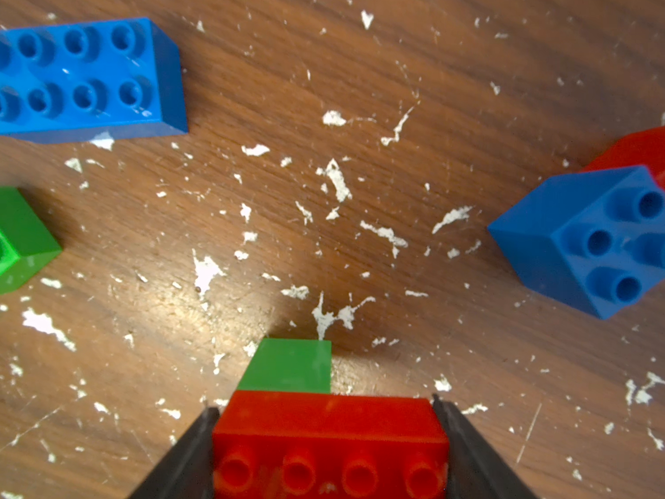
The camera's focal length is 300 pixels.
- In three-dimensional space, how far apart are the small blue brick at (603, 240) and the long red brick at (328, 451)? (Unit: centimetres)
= 9.5
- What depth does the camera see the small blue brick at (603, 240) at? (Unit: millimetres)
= 90
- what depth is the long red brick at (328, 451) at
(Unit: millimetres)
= 74
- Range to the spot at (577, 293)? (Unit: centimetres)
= 9.8
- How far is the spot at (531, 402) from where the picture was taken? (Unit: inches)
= 5.5
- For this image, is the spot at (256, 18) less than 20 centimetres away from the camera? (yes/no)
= yes
